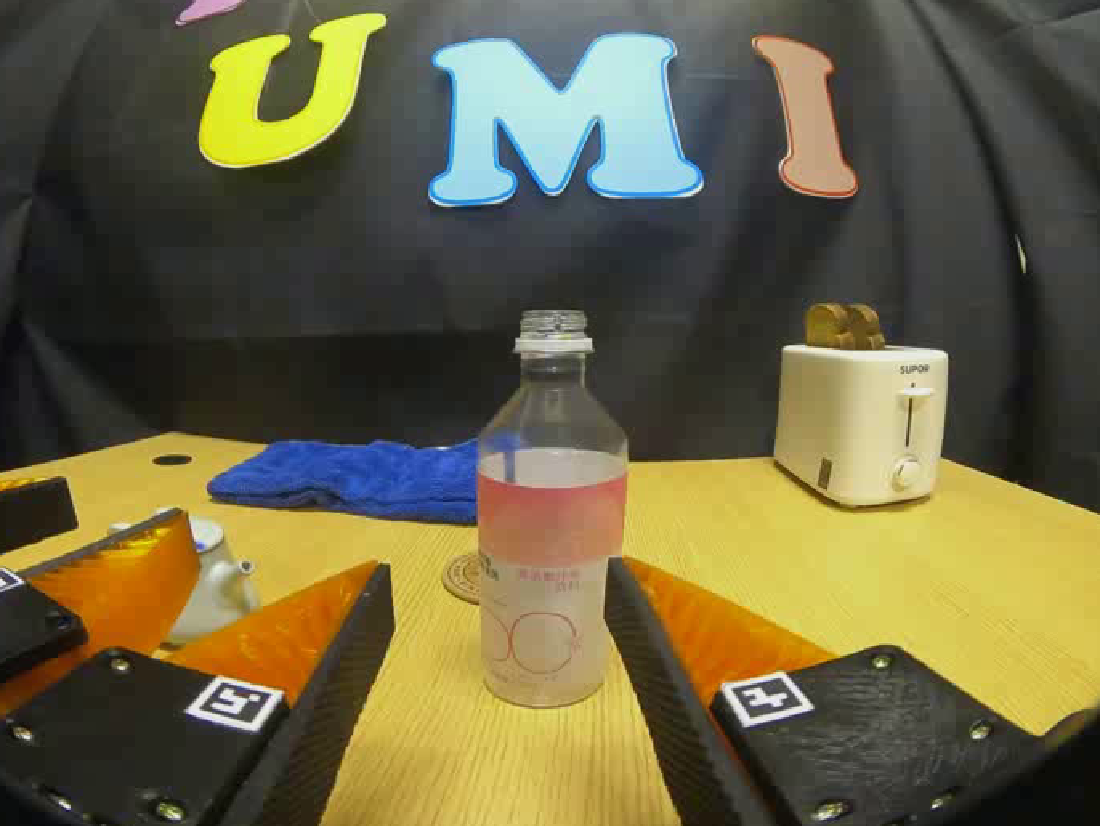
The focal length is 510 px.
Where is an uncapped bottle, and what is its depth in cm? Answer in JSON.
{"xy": [552, 528], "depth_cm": 16.1}
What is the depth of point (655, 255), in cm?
60.5
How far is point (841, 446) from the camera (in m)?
0.38
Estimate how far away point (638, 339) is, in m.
0.62
